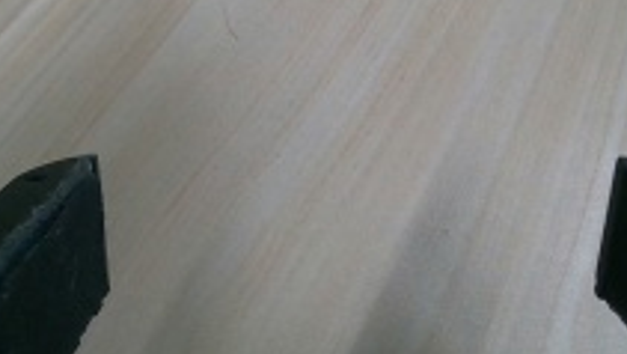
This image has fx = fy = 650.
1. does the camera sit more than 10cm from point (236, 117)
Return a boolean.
true
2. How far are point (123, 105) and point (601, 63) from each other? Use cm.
Somewhere around 12.1cm.
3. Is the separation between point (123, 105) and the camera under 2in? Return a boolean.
false
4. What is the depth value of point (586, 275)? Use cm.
Roughly 14.3cm.
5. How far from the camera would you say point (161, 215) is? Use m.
0.134m or so.
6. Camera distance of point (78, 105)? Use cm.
Maybe 14.1cm.
